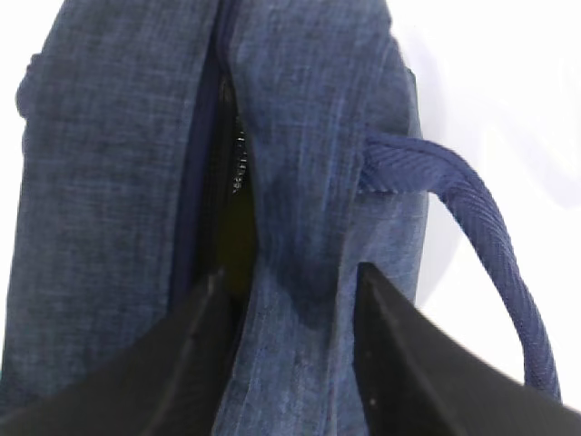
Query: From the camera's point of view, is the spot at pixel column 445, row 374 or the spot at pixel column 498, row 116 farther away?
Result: spot at pixel column 498, row 116
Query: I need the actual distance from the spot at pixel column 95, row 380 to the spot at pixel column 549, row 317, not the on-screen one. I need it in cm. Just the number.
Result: 26.2
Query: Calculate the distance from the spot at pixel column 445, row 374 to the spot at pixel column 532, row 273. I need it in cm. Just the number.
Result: 22.3
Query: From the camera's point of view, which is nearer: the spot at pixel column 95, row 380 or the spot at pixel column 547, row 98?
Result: spot at pixel column 95, row 380
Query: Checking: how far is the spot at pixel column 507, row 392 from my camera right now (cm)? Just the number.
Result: 6.5
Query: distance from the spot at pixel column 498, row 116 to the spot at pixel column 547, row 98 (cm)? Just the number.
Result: 2.6
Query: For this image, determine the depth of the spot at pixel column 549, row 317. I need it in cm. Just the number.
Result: 25.8
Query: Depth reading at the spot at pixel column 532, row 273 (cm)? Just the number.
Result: 26.1
